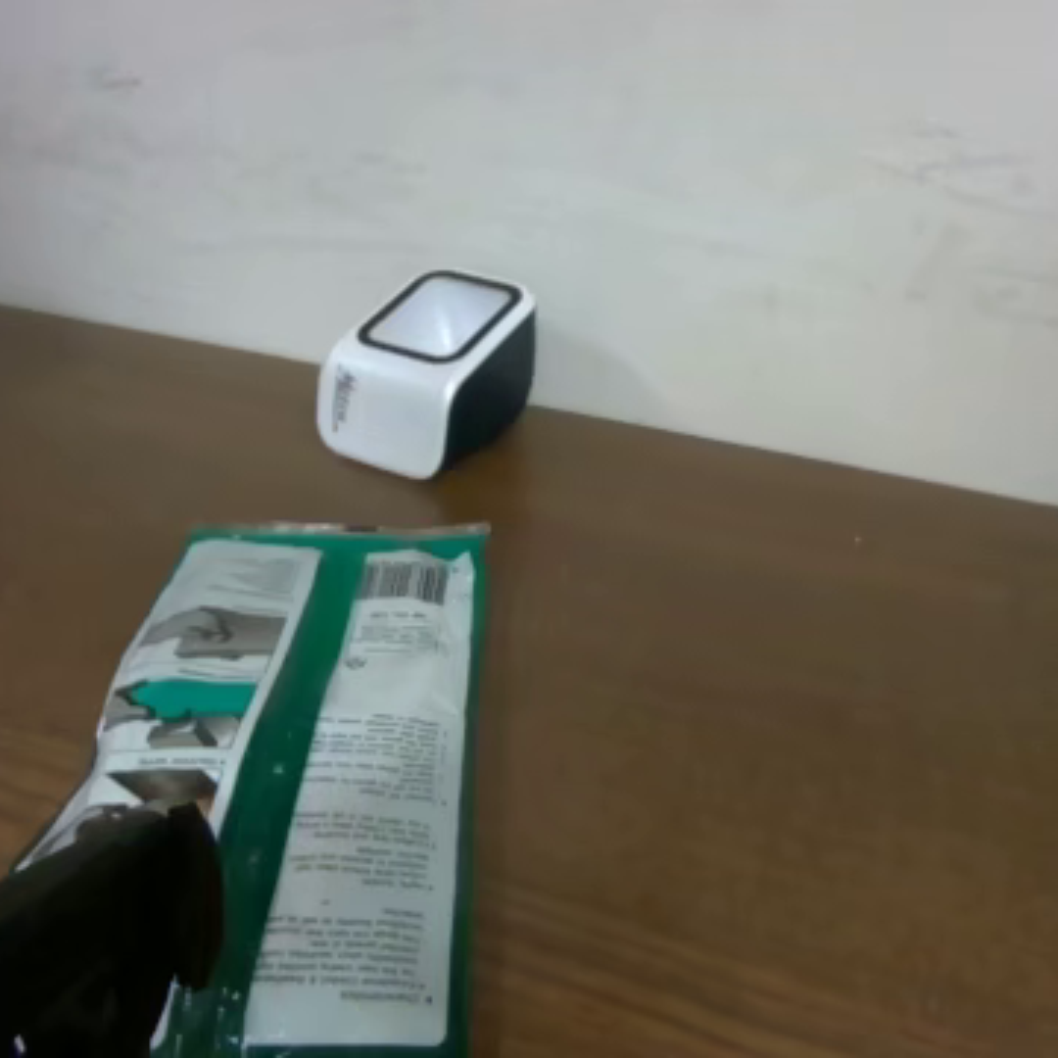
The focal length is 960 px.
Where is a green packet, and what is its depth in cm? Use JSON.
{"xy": [292, 703], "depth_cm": 33.7}
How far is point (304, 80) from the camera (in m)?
0.59
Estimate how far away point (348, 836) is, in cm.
29.0
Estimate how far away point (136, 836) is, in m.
0.09
